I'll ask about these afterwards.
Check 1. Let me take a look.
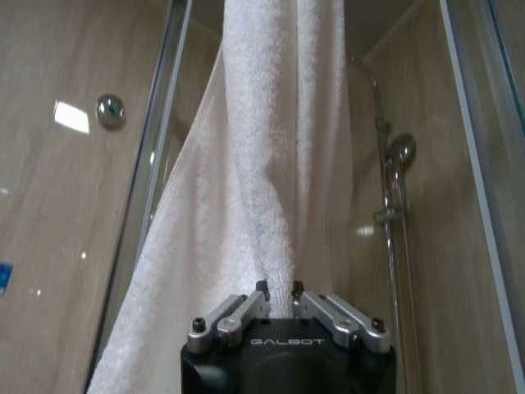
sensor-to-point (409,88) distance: 102.9cm
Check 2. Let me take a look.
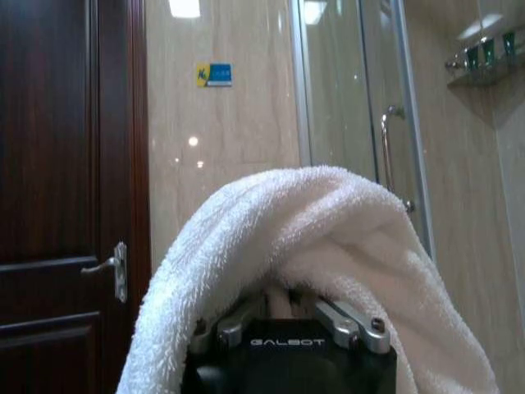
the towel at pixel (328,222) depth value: 14.1cm
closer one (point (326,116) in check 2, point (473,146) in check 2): point (326,116) in check 2
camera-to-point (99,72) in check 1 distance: 92.7cm
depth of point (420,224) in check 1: 86.1cm
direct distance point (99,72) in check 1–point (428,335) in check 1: 122.6cm
